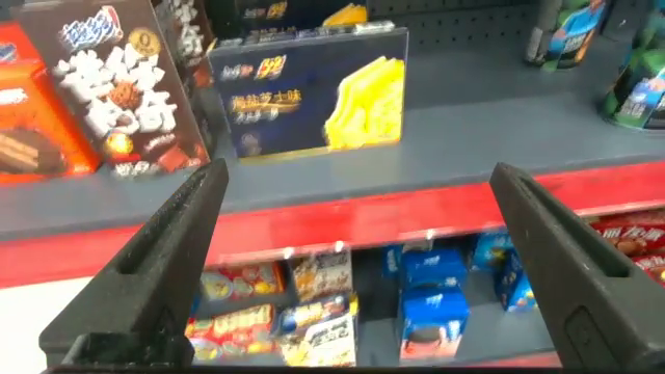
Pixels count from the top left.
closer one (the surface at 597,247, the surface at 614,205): The surface at 597,247
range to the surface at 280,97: 11.1 inches
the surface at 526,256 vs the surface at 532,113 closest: The surface at 526,256
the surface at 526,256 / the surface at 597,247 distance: 0.8 inches
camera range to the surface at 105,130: 10.3 inches
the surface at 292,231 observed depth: 10.8 inches
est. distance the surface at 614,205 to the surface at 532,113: 4.7 inches
